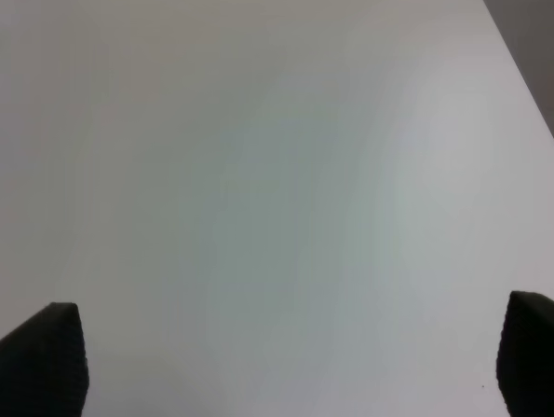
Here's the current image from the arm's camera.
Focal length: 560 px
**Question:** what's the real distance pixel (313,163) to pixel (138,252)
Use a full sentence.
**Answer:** Pixel (313,163) and pixel (138,252) sit about 156 mm from each other.

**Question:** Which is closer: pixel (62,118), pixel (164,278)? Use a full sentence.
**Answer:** The nearer to the camera, of pixel (62,118) and pixel (164,278), is pixel (164,278).

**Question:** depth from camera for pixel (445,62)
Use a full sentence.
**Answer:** Pixel (445,62) appears at a camera distance of 534 mm.

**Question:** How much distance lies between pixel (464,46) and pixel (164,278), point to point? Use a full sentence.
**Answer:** In the real scene, pixel (464,46) and pixel (164,278) are separated by 365 mm, point to point.

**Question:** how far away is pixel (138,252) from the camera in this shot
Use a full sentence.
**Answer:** The camera sees pixel (138,252) at a depth of 407 mm.

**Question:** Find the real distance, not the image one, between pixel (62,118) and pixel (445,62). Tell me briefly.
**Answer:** Straight-line distance, pixel (62,118) to pixel (445,62): 351 mm.

